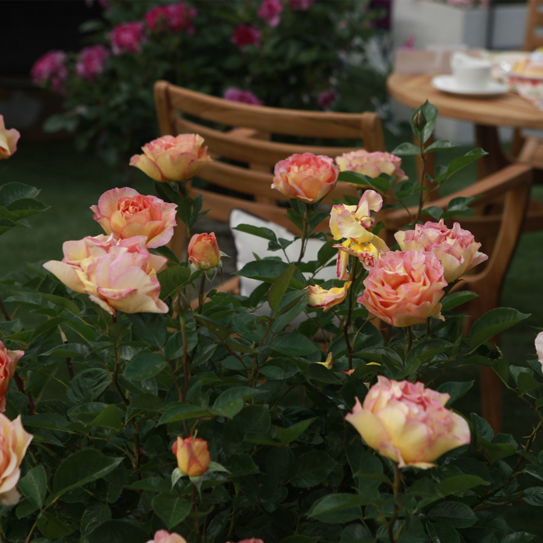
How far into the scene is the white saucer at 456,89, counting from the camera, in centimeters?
210.1 cm.
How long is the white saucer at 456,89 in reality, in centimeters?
15.3 cm.
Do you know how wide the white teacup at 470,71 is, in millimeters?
90 mm.
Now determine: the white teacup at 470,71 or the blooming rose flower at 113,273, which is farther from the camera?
The white teacup.
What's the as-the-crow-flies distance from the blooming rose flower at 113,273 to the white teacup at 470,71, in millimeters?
1382 mm.
